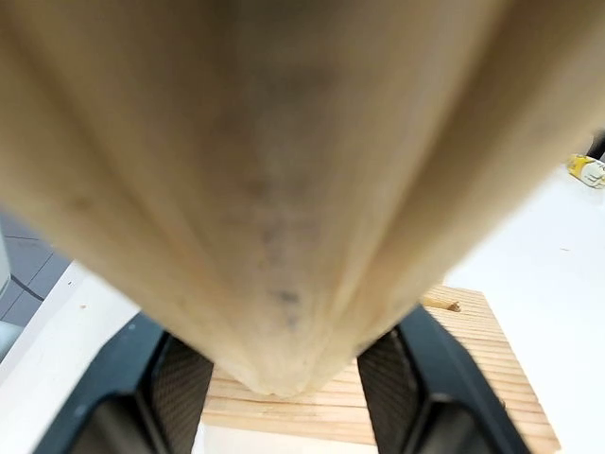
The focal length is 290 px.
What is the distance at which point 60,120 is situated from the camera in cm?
4.0

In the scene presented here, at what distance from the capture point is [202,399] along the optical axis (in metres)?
0.082

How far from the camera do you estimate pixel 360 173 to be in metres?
0.043

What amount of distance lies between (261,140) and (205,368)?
0.071 meters

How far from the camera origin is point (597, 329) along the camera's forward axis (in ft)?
0.918

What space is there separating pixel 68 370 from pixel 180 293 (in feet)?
0.652

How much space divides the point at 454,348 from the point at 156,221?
65 mm

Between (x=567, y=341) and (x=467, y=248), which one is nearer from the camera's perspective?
(x=467, y=248)

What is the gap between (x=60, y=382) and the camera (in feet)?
0.603

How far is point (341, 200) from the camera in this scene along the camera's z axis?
4.5 centimetres

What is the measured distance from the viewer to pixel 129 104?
0.129 feet

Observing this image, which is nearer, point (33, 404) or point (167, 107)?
point (167, 107)

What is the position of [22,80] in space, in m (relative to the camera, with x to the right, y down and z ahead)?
(-0.038, -0.022, 0.038)

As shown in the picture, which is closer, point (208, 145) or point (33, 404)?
point (208, 145)

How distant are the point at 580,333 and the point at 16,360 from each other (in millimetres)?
468

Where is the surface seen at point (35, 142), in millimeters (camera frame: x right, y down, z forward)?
(-38, -15, 41)

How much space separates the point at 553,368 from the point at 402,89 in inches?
12.41

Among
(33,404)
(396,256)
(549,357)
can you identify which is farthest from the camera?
(549,357)

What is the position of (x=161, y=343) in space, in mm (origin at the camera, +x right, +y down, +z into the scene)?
(-30, 22, 63)

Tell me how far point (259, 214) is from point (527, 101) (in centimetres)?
4.1

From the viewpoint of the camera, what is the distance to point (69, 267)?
9.59 inches

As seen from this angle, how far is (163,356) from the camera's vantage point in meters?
0.062

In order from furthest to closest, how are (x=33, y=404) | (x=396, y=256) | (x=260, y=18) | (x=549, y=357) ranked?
1. (x=549, y=357)
2. (x=33, y=404)
3. (x=396, y=256)
4. (x=260, y=18)
